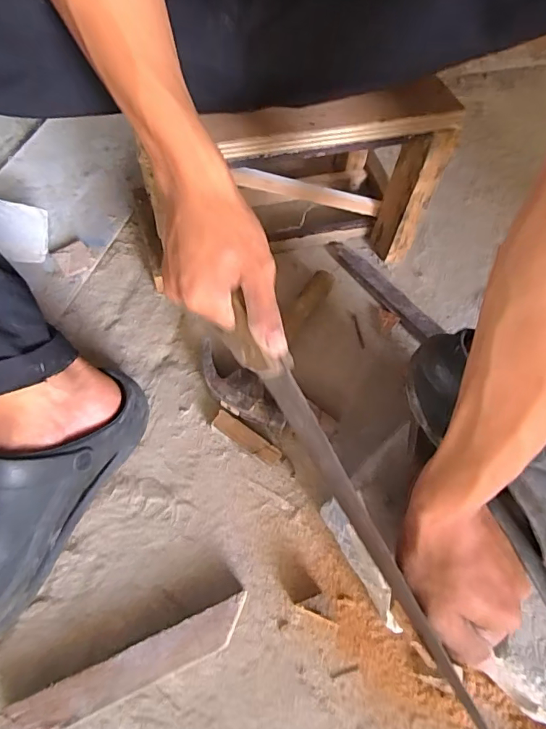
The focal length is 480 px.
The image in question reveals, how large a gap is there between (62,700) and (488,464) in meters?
0.360

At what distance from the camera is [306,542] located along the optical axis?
46.0cm

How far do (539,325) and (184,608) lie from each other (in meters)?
0.365

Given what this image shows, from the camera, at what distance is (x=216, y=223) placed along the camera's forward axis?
0.315 m

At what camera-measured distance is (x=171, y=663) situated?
1.262ft

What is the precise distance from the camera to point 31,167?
27.66 inches

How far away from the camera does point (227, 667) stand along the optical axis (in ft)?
1.329

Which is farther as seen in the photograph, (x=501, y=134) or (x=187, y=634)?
(x=501, y=134)

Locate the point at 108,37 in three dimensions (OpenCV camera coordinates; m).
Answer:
(-0.100, -0.198, 0.280)

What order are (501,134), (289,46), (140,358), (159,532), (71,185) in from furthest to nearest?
(501,134) → (71,185) → (140,358) → (159,532) → (289,46)

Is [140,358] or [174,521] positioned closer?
[174,521]

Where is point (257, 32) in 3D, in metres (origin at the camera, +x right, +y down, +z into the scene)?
(-0.011, -0.247, 0.347)

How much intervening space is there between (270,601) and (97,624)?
0.151 m

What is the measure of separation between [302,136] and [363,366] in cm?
26.0

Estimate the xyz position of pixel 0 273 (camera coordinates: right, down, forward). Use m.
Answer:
(-0.218, -0.073, 0.371)

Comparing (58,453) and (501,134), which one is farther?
(501,134)

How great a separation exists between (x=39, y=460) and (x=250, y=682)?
25.3cm

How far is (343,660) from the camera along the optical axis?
413 mm

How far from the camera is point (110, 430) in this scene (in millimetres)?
439

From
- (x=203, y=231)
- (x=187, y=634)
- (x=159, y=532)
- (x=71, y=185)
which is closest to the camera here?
(x=203, y=231)

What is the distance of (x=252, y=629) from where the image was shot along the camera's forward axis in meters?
0.419

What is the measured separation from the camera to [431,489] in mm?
310

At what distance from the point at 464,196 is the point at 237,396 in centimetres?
50.4
